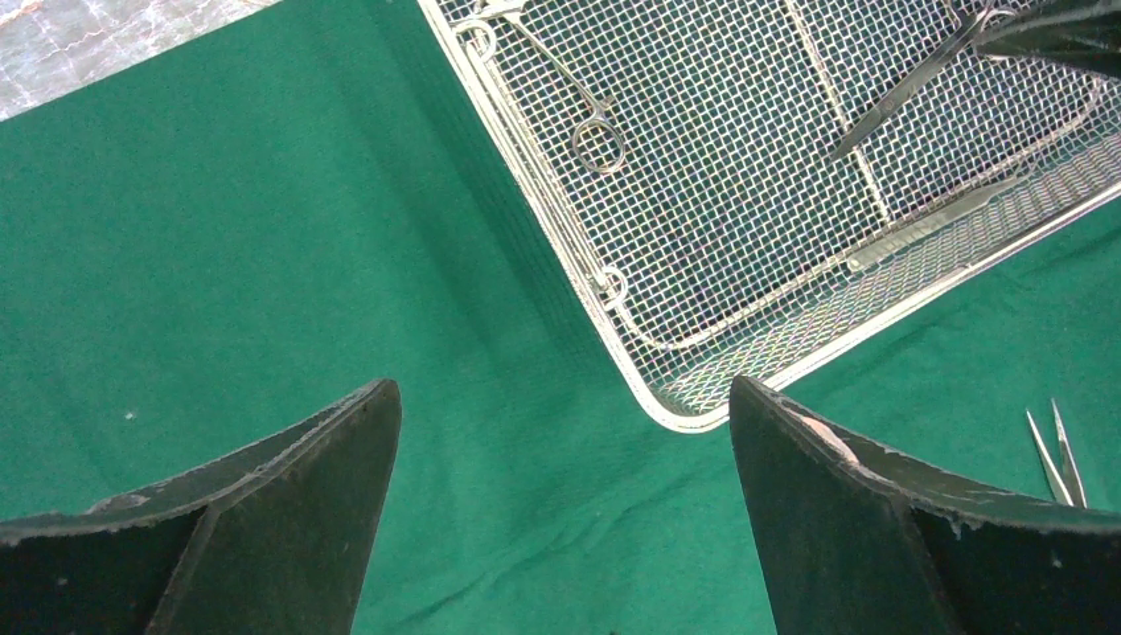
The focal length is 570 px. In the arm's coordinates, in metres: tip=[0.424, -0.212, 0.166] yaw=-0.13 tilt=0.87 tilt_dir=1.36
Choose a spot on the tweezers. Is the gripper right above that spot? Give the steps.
Tweezers: pixel (1064, 482)
Spot straight below the gripper: (537, 352)
Gap right in the picture: about 0.311 m
Gap up in the picture: about -0.082 m
Picture right, in the arm's axes = (cos(yaw), sin(yaw)) = (cos(-0.13), sin(-0.13)) = (0.992, -0.130)
Picture up, in the arm's axes = (-sin(yaw), cos(yaw)) = (0.130, 0.992)
Move = gap right * picture right + gap up * picture up = 0.311 * (0.992, -0.130) + (-0.082) * (0.130, 0.992) = (0.298, -0.122) m
New position = tip + move = (0.424, -0.212) + (0.298, -0.122) = (0.722, -0.334) m
Distance to move = sqrt(0.298^2 + (-0.122)^2) = 0.322 m
Lined up (within 0.02 m)? 0.322 >= 0.02, so no
